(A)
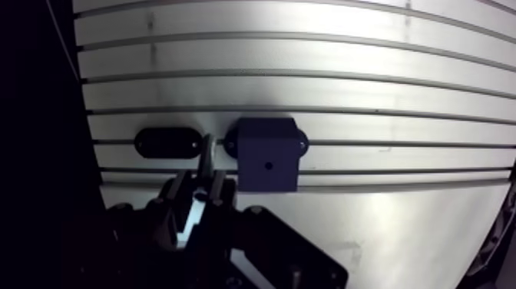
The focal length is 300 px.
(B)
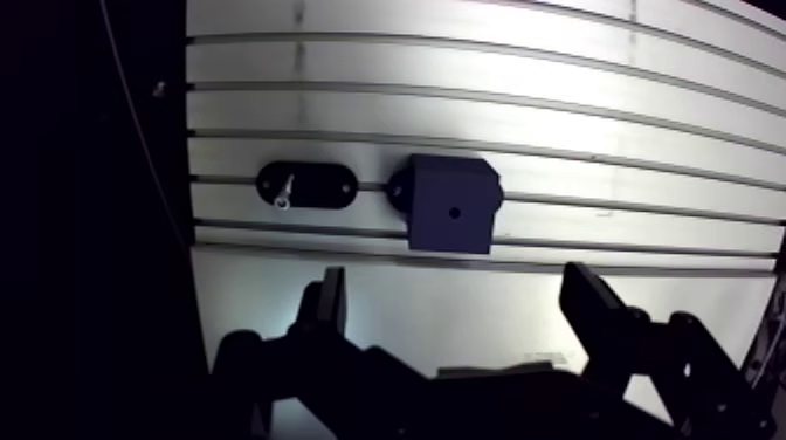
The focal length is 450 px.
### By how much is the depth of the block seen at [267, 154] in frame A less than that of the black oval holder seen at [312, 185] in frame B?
9.4 centimetres

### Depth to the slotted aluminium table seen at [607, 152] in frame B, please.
43.1 centimetres

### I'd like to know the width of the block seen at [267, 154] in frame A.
7.4 centimetres

